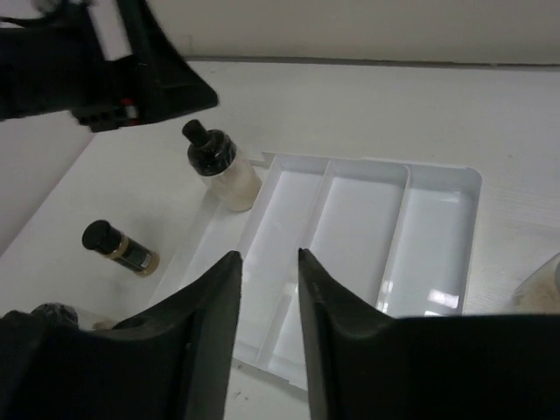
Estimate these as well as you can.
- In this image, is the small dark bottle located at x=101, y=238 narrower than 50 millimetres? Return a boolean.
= True
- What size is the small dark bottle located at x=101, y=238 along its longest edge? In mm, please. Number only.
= 109
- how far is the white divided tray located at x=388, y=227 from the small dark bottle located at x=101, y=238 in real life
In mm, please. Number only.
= 340
